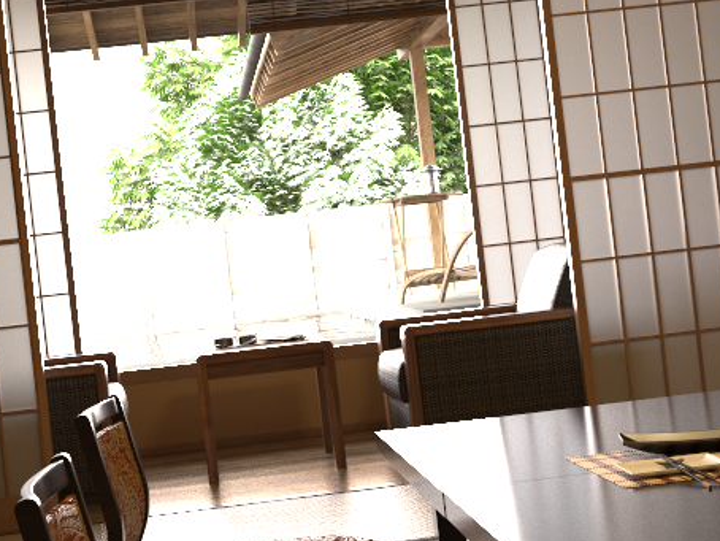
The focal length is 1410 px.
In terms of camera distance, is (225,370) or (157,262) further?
(157,262)

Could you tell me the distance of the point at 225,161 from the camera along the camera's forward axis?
16.9m

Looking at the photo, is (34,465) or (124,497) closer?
(124,497)

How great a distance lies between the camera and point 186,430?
654cm

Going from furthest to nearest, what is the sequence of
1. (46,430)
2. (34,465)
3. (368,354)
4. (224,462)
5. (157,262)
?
1. (157,262)
2. (34,465)
3. (368,354)
4. (224,462)
5. (46,430)

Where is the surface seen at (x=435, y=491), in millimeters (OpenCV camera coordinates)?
(144, 426, 2740)

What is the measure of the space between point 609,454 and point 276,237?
9924 millimetres

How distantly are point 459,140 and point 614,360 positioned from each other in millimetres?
12361

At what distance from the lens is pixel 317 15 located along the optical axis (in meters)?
6.68

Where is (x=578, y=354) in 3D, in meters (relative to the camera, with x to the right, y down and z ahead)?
(0.82, 0.32, 5.39)

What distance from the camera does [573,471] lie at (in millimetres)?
2720

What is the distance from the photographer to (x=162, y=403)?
6.53 m

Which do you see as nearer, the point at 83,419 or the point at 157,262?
the point at 83,419

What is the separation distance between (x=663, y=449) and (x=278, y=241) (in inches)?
395

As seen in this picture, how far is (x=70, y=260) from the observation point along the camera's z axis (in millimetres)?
6482

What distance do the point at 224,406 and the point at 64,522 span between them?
4.41 meters

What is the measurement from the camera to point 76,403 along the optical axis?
5.18m

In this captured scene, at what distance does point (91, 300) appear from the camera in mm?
12494

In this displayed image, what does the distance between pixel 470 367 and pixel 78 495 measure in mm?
3200

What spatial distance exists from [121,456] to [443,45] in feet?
27.7

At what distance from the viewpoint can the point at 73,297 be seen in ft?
21.3

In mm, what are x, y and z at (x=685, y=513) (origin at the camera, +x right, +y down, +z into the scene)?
(507, 378, 2232)

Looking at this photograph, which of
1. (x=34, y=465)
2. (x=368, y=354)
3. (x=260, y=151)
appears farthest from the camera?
(x=260, y=151)
